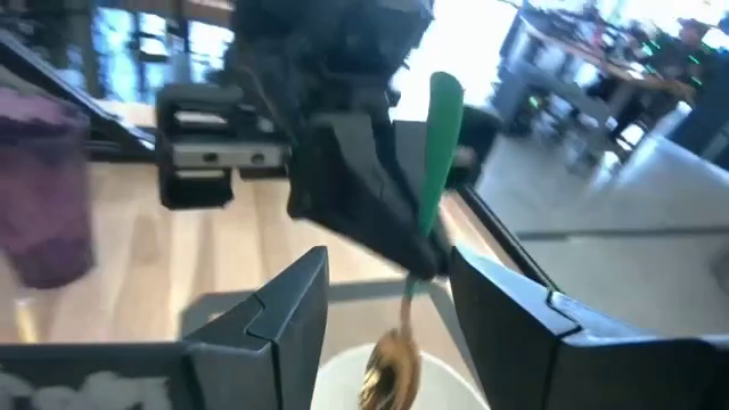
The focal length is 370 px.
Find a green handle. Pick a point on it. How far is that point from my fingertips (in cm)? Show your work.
Where the fingertips would meet: pixel (398, 264), depth ≈ 10.9 cm
Green handle: pixel (440, 148), depth ≈ 13.0 cm
Forward = object depth - fingertip depth = 13.0 - 10.9 = 2.1 cm
Right of the fingertips ≈ 1.7 cm
Down from the fingertips ≈ -3.7 cm
Total distance = √(forward² + right² + down²) = √(2.1² + 1.7² + (-3.7)²) = 4.6 cm
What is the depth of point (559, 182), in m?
2.803
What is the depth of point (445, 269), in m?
0.137
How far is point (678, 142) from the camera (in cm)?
408.2
